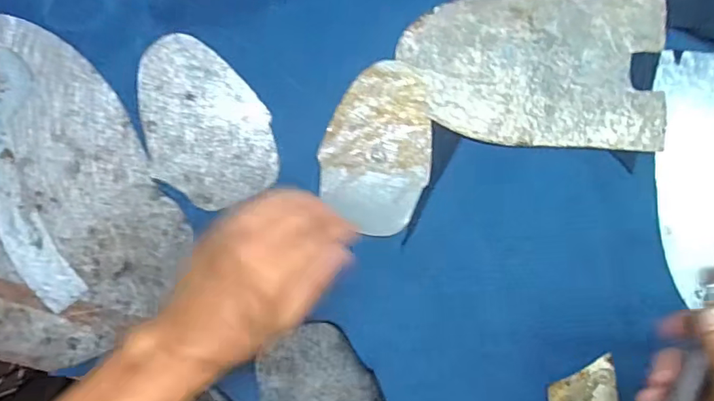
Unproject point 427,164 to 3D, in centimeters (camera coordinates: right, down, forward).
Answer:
(6.2, -3.2, 45.9)

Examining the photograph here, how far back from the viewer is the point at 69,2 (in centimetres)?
42.9

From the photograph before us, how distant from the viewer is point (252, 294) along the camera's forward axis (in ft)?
1.04

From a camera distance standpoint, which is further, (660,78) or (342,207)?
(660,78)

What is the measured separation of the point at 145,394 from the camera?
0.31 meters

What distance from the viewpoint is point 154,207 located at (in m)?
0.44

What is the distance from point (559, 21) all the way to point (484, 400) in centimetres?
34.7

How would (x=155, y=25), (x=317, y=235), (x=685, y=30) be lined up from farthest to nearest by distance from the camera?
(x=685, y=30), (x=155, y=25), (x=317, y=235)

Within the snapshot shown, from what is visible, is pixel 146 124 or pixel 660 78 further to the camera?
pixel 660 78

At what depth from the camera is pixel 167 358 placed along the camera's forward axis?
318 millimetres

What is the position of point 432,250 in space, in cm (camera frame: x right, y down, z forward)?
(6.7, 4.4, 46.0)

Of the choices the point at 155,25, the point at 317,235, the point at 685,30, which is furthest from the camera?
the point at 685,30

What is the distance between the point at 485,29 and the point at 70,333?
436mm

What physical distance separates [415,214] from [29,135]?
325 millimetres

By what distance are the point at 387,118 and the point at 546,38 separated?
165 millimetres

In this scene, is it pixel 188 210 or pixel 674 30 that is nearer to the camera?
pixel 188 210

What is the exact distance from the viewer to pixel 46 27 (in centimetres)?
43.1

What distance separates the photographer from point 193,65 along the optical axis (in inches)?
17.53

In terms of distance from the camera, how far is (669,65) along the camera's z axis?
499 mm

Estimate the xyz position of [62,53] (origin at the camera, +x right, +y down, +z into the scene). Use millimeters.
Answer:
(-241, -120, 433)

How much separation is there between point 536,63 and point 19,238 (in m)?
0.46

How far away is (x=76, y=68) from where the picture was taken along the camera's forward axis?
0.43 meters

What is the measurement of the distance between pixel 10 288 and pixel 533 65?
1.578ft
